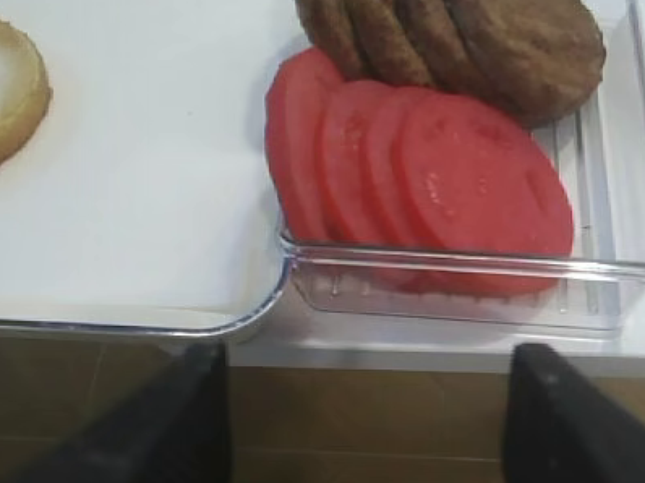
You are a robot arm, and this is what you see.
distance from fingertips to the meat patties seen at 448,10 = 0.22 m
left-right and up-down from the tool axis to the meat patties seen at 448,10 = 0.03 m right / 0.04 m up
